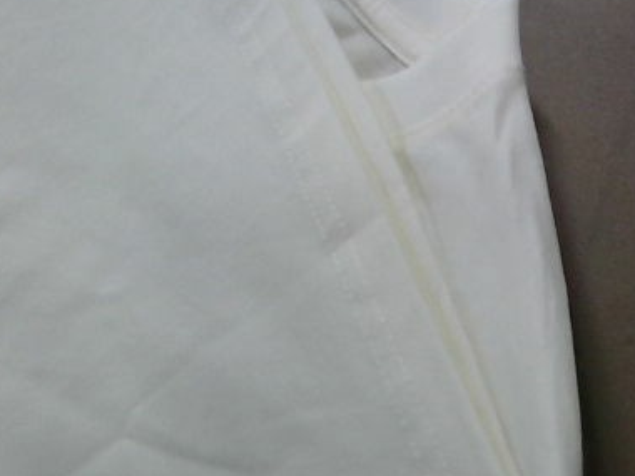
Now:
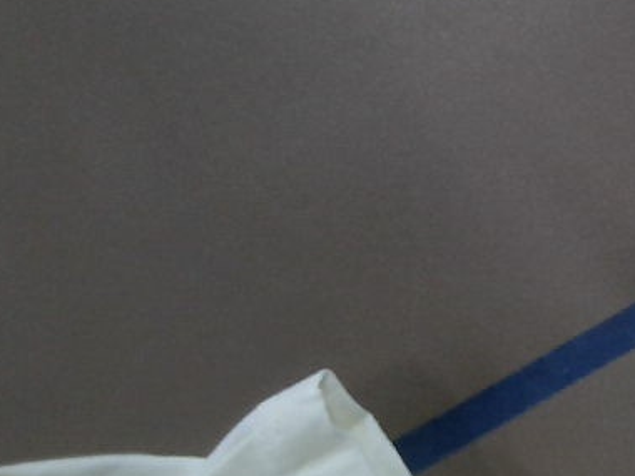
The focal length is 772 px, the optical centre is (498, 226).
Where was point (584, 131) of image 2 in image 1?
out of view
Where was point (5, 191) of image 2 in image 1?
out of view
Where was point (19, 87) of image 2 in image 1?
out of view
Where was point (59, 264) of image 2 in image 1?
out of view
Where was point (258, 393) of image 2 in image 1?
out of view
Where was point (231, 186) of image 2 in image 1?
out of view
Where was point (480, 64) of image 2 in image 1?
out of view
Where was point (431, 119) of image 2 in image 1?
out of view
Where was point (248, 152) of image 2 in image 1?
out of view
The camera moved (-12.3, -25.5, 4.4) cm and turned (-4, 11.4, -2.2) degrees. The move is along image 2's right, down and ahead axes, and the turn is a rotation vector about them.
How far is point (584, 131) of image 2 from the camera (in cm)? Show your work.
Same point in image 1: out of view, so can't triangulate
Depth ≈ 20.1 cm
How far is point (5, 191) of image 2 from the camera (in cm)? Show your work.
Same point in image 1: out of view, so can't triangulate
Depth ≈ 19.7 cm
